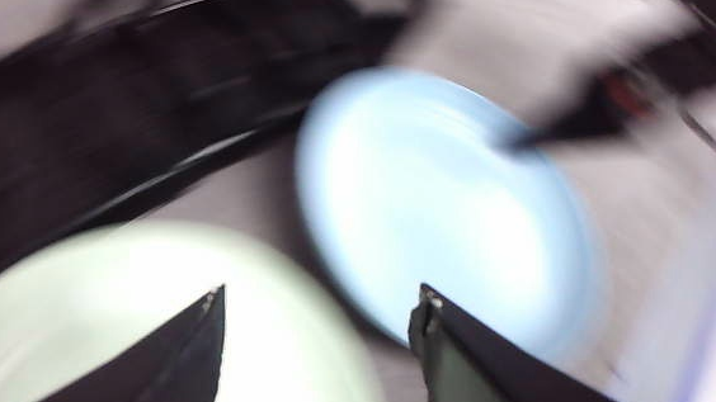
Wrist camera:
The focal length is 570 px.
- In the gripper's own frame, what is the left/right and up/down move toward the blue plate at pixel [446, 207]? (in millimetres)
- right: 85 mm; down: 79 mm
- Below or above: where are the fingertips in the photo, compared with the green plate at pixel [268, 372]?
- above
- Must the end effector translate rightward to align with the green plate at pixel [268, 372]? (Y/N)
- N
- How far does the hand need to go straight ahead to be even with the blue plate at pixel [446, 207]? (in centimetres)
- approx. 25.1 cm
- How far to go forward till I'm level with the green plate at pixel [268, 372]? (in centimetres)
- approx. 12.2 cm
